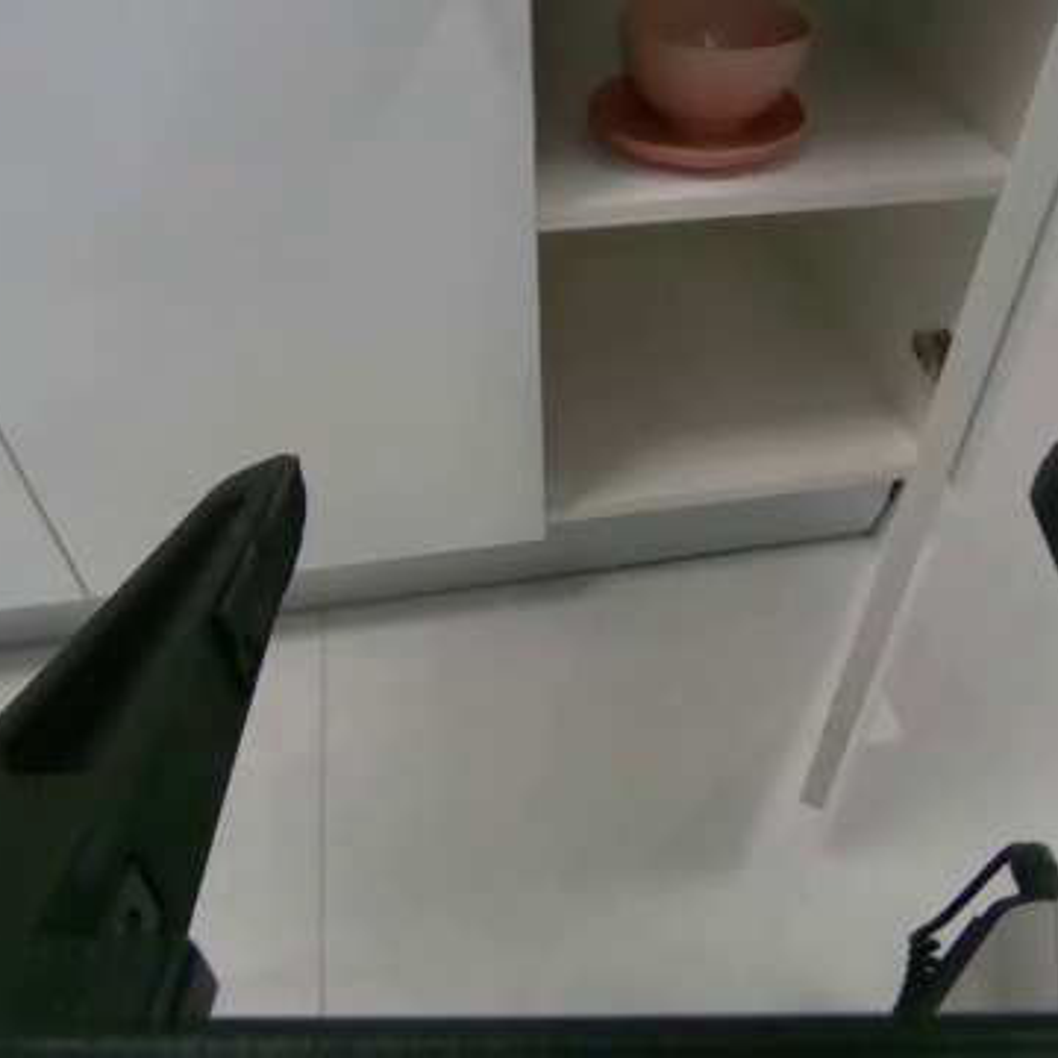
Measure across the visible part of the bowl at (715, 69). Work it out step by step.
Physical size ≈ 12.8 cm
Endpoints: (627, 69), (800, 69)
Apparent size = 800 - 627 = 173 px
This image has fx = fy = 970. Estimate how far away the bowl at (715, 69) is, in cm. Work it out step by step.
Depth = focal length · physical size / apparent size = 970 · 12.8 / 173 = 71.8 cm
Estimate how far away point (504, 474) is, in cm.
79.6
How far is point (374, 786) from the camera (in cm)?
79.9
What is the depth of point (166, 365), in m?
0.658
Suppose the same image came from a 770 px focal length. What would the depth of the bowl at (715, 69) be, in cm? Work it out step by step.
Depth = focal length · physical size / apparent size = 770 · 12.8 / 173 = 57.0 cm
